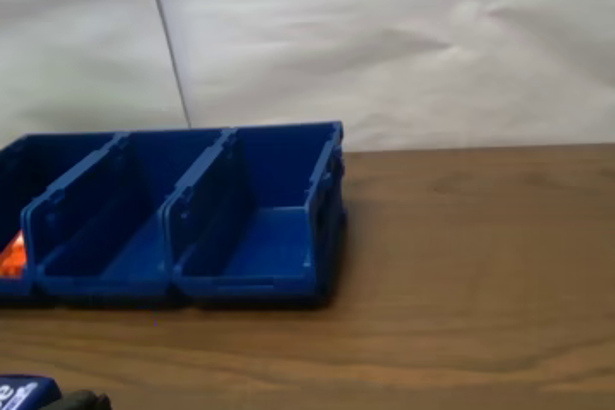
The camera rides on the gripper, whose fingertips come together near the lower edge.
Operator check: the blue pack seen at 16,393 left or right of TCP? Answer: Left
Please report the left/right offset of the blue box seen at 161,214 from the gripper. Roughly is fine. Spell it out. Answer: Fourteen centimetres left
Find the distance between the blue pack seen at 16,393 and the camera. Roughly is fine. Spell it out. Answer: Thirty centimetres
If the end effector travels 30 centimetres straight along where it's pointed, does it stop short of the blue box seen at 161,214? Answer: No
